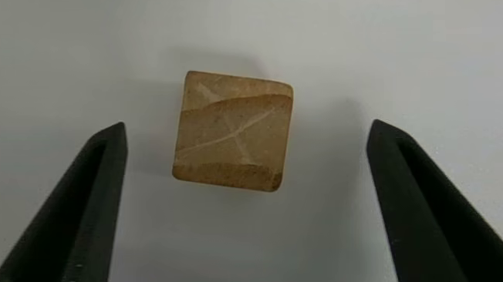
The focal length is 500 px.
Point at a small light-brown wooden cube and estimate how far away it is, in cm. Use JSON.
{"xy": [234, 132], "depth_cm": 11.1}
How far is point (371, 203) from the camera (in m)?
0.142
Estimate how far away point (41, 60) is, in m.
0.147
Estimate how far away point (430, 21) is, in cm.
14.1
